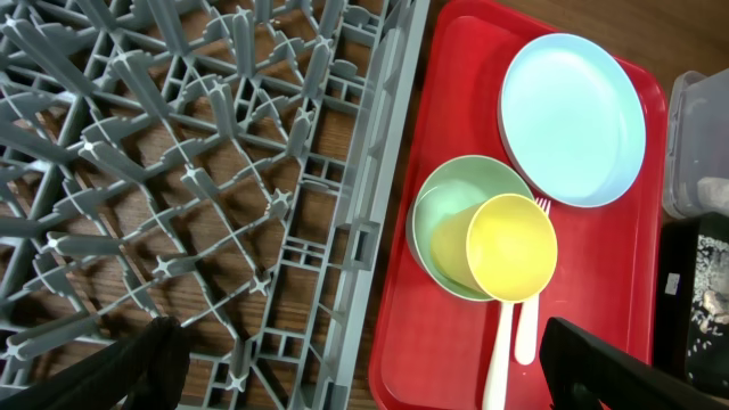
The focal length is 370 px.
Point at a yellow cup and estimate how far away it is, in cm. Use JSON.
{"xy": [494, 240], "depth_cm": 32.0}
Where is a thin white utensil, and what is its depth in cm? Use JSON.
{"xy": [525, 345], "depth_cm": 34.5}
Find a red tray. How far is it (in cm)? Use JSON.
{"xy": [436, 328], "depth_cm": 33.2}
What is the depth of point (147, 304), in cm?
25.9
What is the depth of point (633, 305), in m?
0.394
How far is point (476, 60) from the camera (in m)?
0.377
